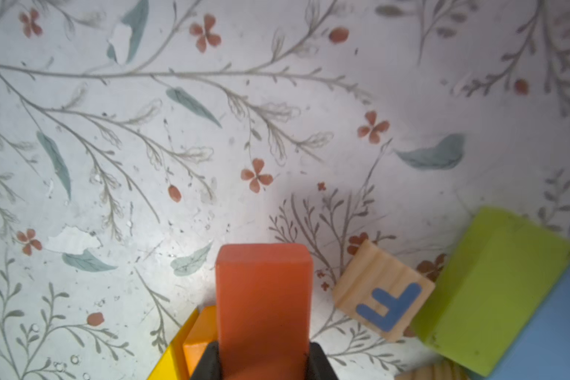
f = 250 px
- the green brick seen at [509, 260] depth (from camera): 3.8 in.
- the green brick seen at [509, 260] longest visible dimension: 2.4 in.
